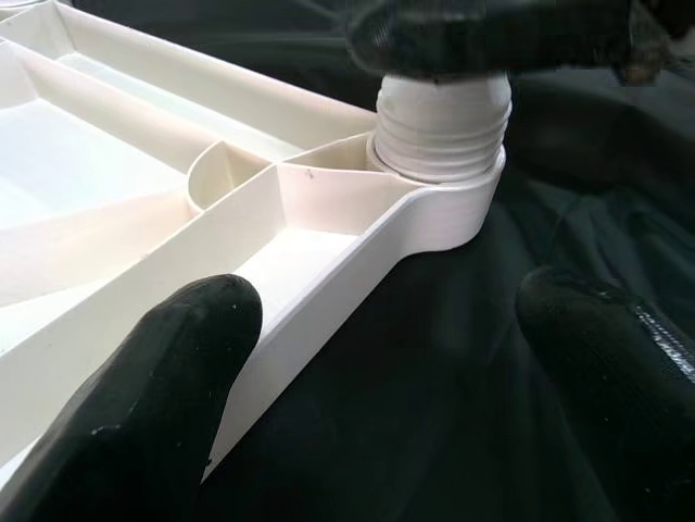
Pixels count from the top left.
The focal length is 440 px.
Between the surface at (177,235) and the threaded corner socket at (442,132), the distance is 0.10 meters.
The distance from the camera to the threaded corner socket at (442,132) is 0.15 meters.
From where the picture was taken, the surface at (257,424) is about 0.13 meters away.
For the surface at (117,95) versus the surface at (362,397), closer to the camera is the surface at (362,397).
